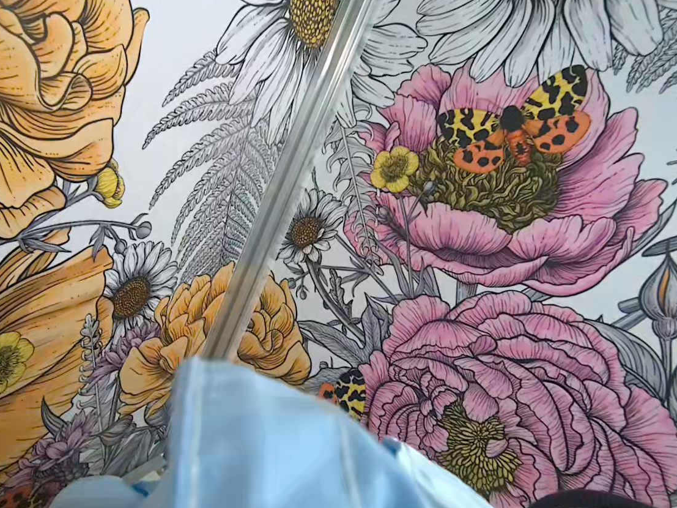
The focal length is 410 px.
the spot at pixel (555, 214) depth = 518 millimetres
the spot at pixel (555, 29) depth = 512 millimetres
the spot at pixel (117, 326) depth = 450 millimetres
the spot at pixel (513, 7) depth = 524 millimetres
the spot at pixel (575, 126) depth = 509 millimetres
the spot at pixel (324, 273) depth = 616 millimetres
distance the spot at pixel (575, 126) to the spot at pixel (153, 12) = 458 millimetres
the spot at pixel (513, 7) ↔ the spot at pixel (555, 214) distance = 234 millimetres
